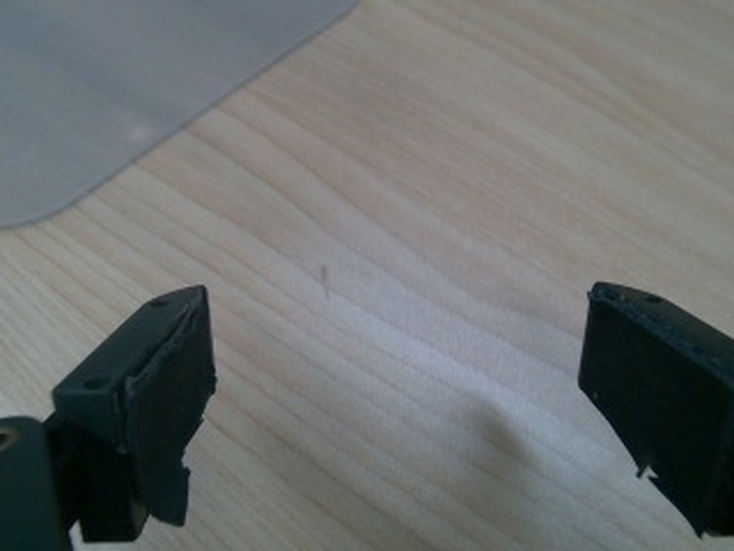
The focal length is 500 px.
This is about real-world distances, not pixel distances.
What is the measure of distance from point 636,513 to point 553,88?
0.138m

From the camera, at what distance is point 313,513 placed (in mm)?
108

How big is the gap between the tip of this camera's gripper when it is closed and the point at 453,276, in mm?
33

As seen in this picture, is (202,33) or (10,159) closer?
(10,159)

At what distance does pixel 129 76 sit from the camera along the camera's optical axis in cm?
16.8

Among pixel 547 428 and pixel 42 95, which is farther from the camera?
pixel 42 95

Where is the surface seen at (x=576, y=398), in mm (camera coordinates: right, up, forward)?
(52, -31, 125)

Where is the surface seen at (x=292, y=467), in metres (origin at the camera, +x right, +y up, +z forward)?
(-0.017, -0.044, 0.113)

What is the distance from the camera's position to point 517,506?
11.2cm

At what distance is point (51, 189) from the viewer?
0.143m

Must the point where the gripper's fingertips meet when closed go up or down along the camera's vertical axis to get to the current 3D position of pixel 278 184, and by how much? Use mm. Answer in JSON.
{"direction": "up", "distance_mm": 34}

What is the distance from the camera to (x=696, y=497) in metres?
0.068

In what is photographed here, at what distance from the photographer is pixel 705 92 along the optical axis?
18.4 cm

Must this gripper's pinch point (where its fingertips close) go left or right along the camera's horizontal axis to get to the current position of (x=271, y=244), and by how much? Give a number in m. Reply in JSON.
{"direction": "left", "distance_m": 0.033}

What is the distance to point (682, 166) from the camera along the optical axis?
0.166 metres

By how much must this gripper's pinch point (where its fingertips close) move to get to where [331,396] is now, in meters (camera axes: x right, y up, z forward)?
(-0.015, -0.023, 0.008)

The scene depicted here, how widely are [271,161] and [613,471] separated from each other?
0.409 feet

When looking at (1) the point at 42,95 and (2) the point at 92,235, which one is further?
(1) the point at 42,95

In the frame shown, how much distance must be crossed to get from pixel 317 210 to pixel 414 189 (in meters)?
0.030

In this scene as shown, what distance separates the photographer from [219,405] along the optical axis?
0.386 ft

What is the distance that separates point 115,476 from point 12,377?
0.078 meters

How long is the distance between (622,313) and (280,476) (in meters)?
0.078

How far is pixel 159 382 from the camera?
6.9 centimetres

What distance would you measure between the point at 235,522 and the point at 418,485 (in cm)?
4.1

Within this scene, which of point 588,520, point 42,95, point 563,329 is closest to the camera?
point 588,520

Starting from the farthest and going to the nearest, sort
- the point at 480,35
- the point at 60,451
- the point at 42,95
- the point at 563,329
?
the point at 480,35
the point at 42,95
the point at 563,329
the point at 60,451

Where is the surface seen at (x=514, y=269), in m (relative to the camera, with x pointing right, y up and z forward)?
(0.042, 0.002, 0.142)
